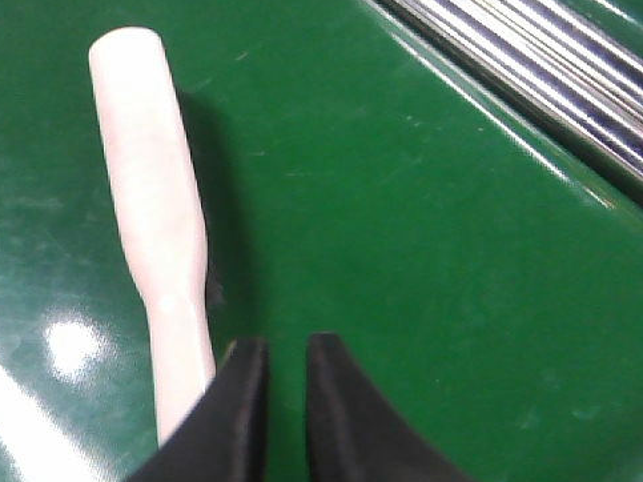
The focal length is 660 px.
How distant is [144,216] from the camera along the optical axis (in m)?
0.281

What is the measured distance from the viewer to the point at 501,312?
1.089ft

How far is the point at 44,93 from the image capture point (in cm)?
37.5

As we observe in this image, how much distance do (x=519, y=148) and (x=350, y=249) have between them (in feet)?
0.373

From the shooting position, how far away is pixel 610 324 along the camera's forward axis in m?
0.332

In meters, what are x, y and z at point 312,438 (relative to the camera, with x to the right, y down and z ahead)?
(-0.001, 0.029, 0.098)

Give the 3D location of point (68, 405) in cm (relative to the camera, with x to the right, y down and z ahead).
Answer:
(-11.8, 7.7, 30.4)

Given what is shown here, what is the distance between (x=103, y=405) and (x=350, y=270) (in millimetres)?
136

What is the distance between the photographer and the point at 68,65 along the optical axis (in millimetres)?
384

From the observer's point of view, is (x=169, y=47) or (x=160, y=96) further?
(x=169, y=47)

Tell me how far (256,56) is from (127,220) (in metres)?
0.158

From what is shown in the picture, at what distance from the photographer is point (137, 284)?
0.274 m

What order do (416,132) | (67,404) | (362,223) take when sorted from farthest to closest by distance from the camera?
1. (416,132)
2. (362,223)
3. (67,404)

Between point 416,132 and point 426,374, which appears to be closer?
point 426,374

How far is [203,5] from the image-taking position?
1.341 feet

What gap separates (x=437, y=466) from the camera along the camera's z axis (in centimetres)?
7.8

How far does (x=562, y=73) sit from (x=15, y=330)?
335 mm

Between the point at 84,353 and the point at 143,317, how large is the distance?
32 millimetres

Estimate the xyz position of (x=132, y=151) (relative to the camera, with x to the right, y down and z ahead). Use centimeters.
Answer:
(-8.6, -4.1, 29.6)

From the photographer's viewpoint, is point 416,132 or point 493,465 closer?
point 493,465

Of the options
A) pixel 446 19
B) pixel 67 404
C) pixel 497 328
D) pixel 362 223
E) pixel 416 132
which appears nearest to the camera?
pixel 67 404

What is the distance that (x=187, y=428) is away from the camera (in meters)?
0.088

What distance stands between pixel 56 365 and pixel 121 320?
36mm
